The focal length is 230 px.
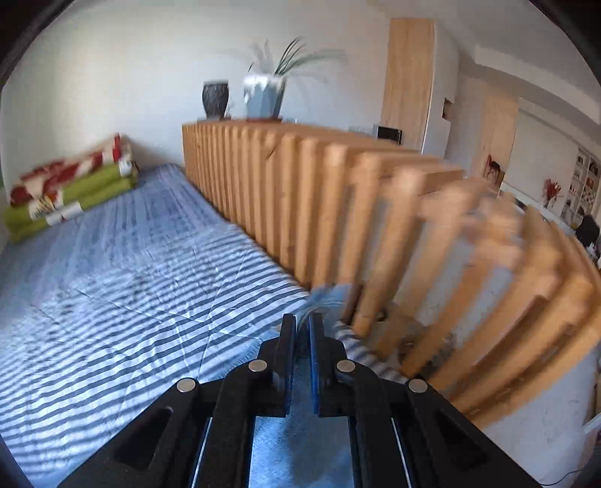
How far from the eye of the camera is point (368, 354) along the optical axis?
312mm

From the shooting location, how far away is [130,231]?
0.54m

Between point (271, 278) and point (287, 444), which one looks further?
point (271, 278)

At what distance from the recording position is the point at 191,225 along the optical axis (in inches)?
22.51

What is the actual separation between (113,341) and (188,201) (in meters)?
0.55

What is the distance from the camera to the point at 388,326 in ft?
1.02

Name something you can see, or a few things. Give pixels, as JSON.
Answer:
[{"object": "jeans", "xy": [327, 300]}, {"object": "wooden partition", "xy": [376, 225]}]

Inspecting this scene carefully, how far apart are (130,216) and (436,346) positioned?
0.87 meters

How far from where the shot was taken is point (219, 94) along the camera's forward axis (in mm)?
802

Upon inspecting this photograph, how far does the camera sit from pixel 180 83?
1016 millimetres

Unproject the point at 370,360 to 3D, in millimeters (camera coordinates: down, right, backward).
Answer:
(150, 100, -301)

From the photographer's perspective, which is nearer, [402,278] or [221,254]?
[402,278]

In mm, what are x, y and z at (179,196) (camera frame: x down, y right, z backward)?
(-221, -442, -739)

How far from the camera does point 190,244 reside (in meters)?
0.49

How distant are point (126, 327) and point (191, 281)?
0.15m

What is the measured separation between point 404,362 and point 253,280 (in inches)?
11.63

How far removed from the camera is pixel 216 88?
30.79 inches
